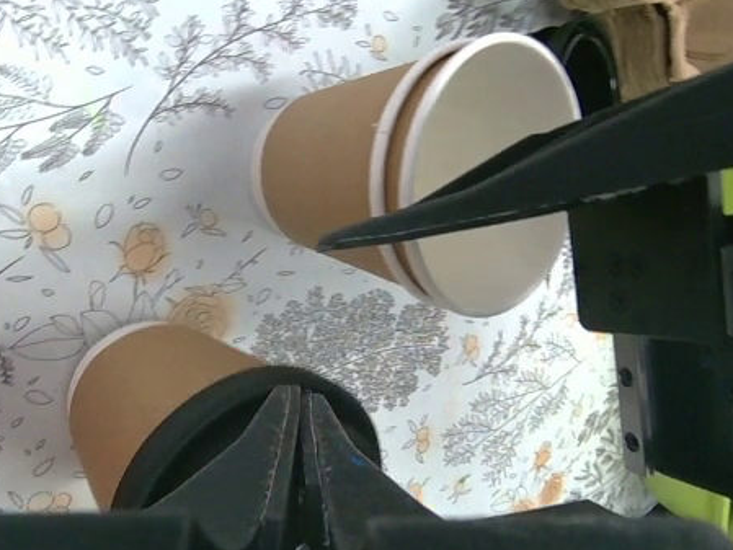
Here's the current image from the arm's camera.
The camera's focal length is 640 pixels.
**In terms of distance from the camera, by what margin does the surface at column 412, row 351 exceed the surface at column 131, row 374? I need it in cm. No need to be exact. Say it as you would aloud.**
fifteen centimetres

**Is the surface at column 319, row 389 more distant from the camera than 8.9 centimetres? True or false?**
true

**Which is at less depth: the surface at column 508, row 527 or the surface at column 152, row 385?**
the surface at column 508, row 527

